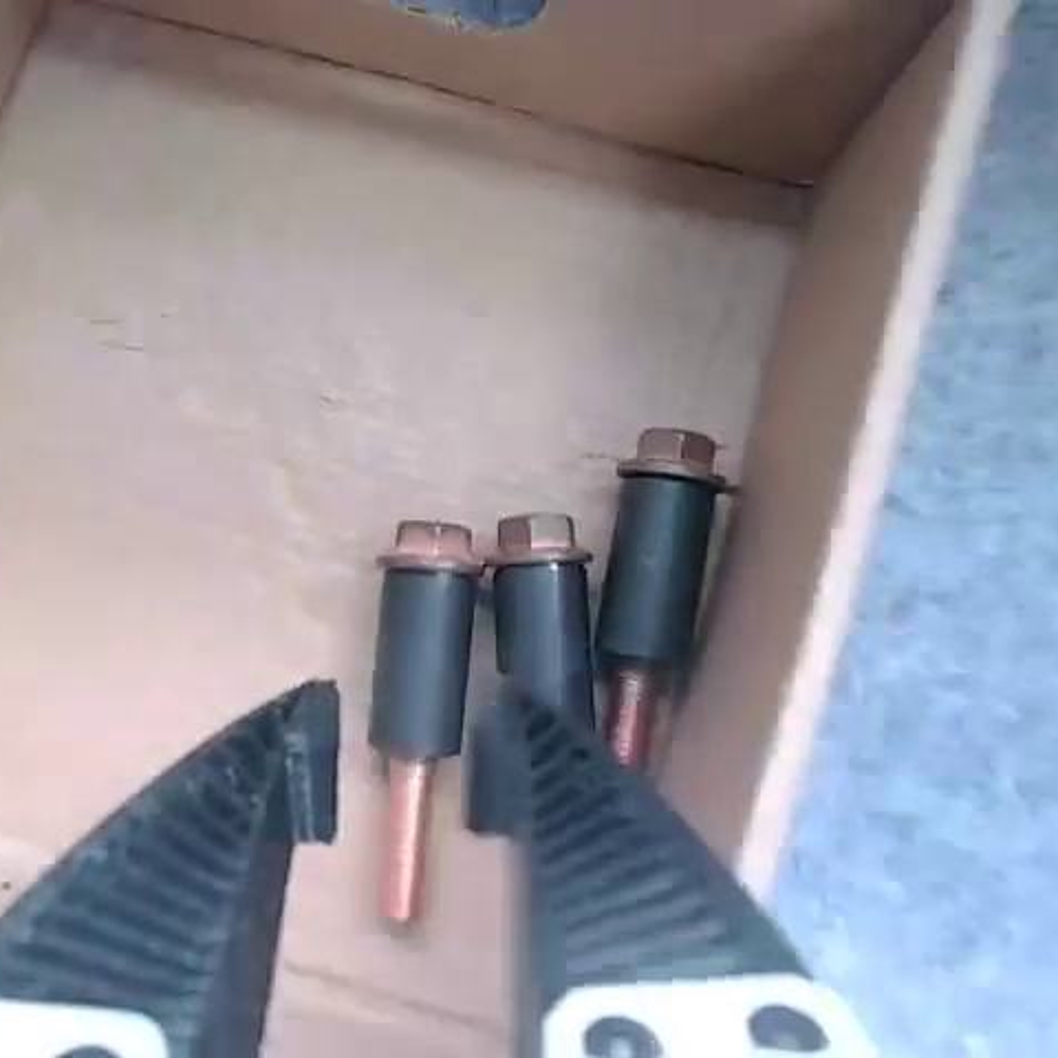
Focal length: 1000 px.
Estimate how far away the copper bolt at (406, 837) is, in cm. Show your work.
Actual size ≈ 3.0 cm
Opposite edges: (402, 924), (411, 762)
Size in pixels = sqrt((411 - 402)^2 + (924 - 762)^2) = 162 px
Distance from the camera = focal length * actual size / size in pixels = 1000 * 3.0 / 162 = 18.5 cm
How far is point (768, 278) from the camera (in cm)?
20.4
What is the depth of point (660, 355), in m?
0.20
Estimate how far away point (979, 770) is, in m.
0.19
